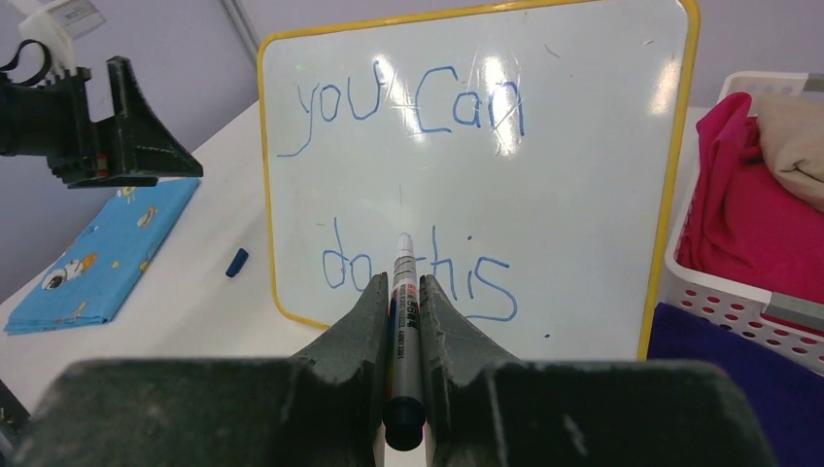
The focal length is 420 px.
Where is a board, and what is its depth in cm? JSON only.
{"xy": [470, 126], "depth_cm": 31.5}
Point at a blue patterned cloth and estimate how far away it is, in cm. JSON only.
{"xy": [78, 296], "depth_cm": 57.9}
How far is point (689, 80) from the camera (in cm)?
24.1
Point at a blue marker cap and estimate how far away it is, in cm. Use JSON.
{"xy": [241, 257], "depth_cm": 55.1}
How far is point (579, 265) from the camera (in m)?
0.308
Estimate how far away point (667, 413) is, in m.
0.032
